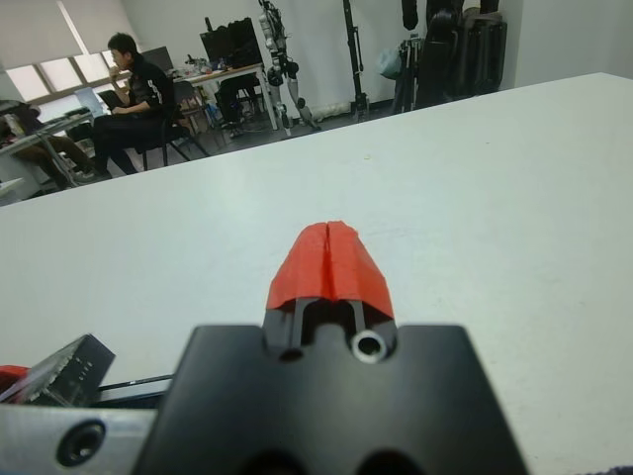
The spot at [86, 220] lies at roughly 485 millimetres from the camera.
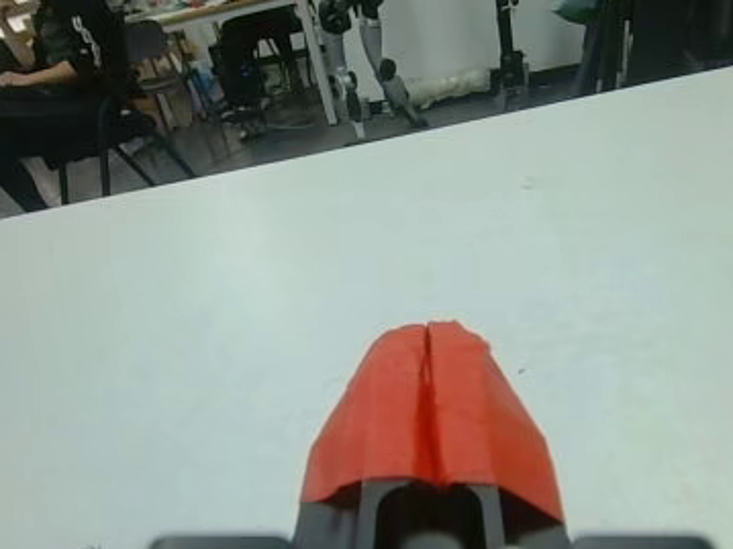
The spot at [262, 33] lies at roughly 3747 millimetres from the camera.
